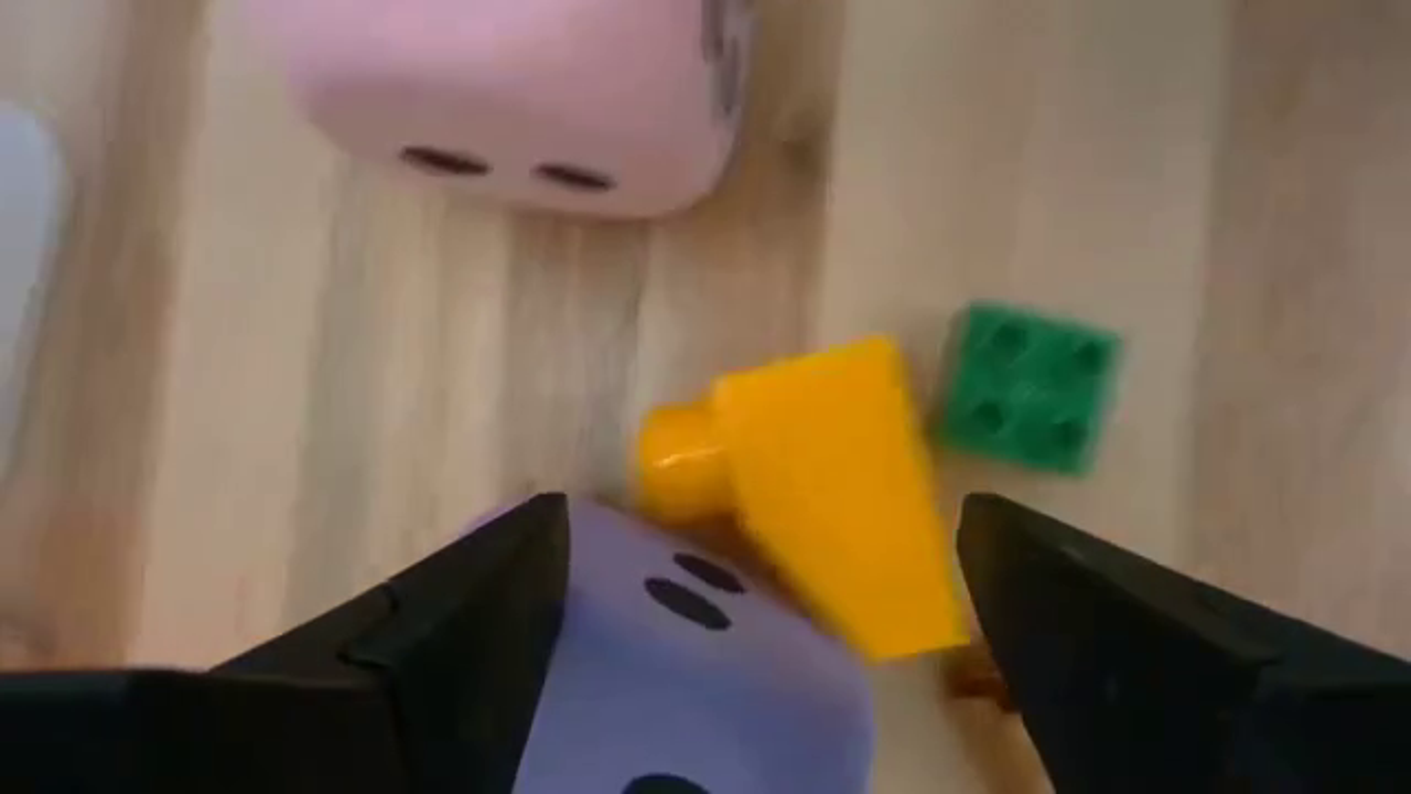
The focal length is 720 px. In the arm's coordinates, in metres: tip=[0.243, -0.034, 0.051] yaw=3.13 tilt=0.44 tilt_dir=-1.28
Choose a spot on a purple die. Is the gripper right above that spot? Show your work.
Purple die: pixel (686, 660)
Spot straight below the gripper: (784, 511)
Error right in the image ≈ -0.012 m
Error up in the image ≈ -0.017 m
Image right, in the arm's axes = (cos(yaw), sin(yaw)) = (cos(3.13), sin(3.13)) = (-1.000, 0.012)
Image up, in the arm's axes = (-sin(yaw), cos(yaw)) = (-0.012, -1.000)
Move = error right × image right + error up × image up = -0.012 × (-1.000, 0.012) + (-0.017) × (-0.012, -1.000) = (0.012, 0.017) m
New position = tip + move = (0.243, -0.034) + (0.012, 0.017) = (0.255, -0.017) m
Distance to move = √(0.012² + 0.017²) = 0.021 m
Lined up (within 0.02 m)? 0.021 ≥ 0.02, so no
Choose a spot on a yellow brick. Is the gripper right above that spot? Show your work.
Yellow brick: pixel (827, 519)
Spot straight below the gripper: (784, 511)
Error right in the image ≈ 0.009 m
Error up in the image ≈ -0.001 m
Image right, in the arm's axes = (cos(yaw), sin(yaw)) = (cos(3.13), sin(3.13)) = (-1.000, 0.012)
Image up, in the arm's axes = (-sin(yaw), cos(yaw)) = (-0.012, -1.000)
Move = error right × image right + error up × image up = 0.009 × (-1.000, 0.012) + (-0.001) × (-0.012, -1.000) = (-0.009, 0.001) m
New position = tip + move = (0.243, -0.034) + (-0.009, 0.001) = (0.234, -0.033) m
Distance to move = √((-0.009)² + 0.001²) = 0.009 m
Lined up (within 0.02 m)? 0.009 < 0.02, so yes
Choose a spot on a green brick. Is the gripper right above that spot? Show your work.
Green brick: pixel (1030, 387)
Spot straight below the gripper: (784, 511)
Error right in the image ≈ 0.051 m
Error up in the image ≈ 0.026 m
Image right, in the arm's axes = (cos(yaw), sin(yaw)) = (cos(3.13), sin(3.13)) = (-1.000, 0.012)
Image up, in the arm's axes = (-sin(yaw), cos(yaw)) = (-0.012, -1.000)
Move = error right × image right + error up × image up = 0.051 × (-1.000, 0.012) + 0.026 × (-0.012, -1.000) = (-0.051, -0.025) m
New position = tip + move = (0.243, -0.034) + (-0.051, -0.025) = (0.192, -0.059) m
Distance to move = √((-0.051)² + (-0.025)²) = 0.057 m
Lined up (within 0.02 m)? 0.057 ≥ 0.02, so no
